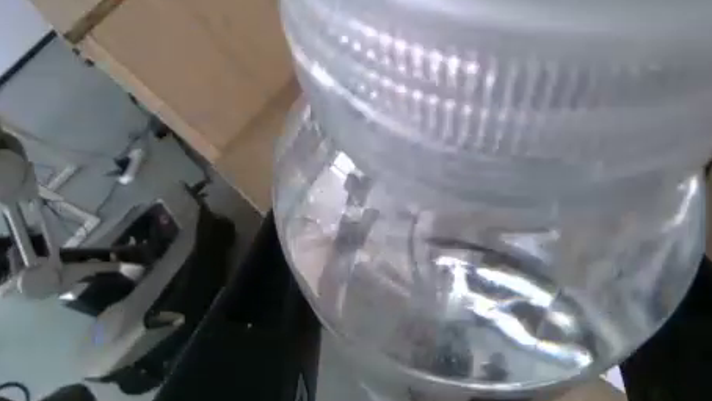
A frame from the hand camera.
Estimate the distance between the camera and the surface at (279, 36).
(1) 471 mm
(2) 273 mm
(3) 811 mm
3
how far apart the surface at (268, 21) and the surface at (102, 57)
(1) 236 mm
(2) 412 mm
1
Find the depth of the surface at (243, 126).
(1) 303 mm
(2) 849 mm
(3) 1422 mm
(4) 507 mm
2
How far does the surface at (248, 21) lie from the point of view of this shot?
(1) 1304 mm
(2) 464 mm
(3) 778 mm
3
